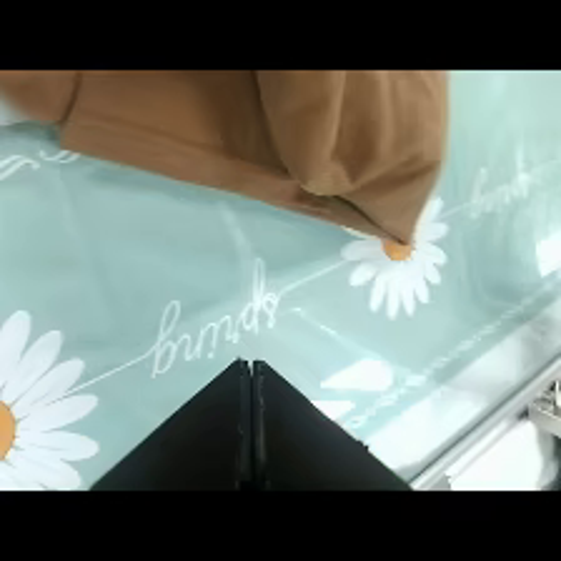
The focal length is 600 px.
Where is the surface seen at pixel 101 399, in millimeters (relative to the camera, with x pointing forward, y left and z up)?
(313, 83, -57)

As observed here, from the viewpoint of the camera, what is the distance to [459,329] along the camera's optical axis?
1.642ft

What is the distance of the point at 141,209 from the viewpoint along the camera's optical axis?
323 mm

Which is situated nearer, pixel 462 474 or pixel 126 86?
pixel 126 86

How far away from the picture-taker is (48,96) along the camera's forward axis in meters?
0.270

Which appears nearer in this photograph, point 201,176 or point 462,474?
point 201,176

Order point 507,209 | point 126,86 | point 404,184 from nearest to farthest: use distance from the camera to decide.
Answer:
point 126,86, point 404,184, point 507,209

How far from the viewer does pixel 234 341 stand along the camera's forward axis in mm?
362

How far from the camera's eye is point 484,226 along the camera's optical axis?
0.514 m

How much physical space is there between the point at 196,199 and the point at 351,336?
0.154 m

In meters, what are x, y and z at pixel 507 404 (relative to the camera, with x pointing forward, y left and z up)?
(0.542, -0.221, -0.103)

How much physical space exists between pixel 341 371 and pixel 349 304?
47 millimetres

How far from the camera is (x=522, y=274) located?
55.5cm

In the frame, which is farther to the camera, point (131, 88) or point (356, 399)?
point (356, 399)

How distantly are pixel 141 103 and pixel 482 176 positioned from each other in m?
0.326

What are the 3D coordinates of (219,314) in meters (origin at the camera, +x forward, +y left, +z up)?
(0.355, 0.025, -0.014)

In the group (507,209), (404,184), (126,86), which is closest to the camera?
(126,86)

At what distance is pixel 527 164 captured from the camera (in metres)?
0.549

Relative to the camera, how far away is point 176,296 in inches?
13.28

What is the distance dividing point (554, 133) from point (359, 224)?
28.8 cm

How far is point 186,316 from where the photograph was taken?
34.2cm

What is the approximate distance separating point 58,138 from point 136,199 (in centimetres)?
4.9

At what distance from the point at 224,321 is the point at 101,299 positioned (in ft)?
0.254
